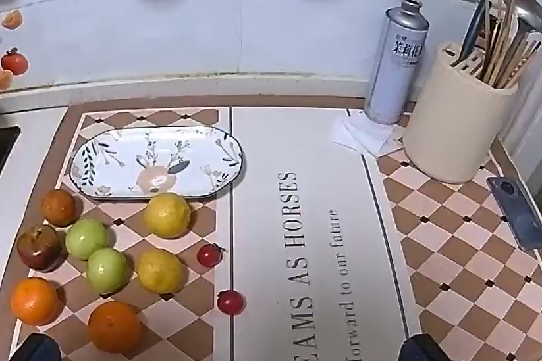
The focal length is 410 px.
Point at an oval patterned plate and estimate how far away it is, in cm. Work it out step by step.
Pixel: (132, 164)
Edge pixels: (70, 165), (242, 160)
Size in pixels = √((242 - 70)² + (165 - 160)²) = 172 px
Physical size ≈ 28.0 cm
Distance from the camera = focal length × physical size / size in pixels = 410 × 28.0 / 172 = 66.7 cm
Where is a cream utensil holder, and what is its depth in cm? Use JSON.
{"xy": [457, 119], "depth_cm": 53.9}
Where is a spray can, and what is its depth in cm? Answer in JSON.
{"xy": [402, 42], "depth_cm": 57.8}
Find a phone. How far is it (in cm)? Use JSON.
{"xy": [508, 191], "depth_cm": 61.0}
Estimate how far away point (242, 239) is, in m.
0.568
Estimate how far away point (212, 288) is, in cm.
52.2
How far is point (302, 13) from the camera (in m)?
0.634
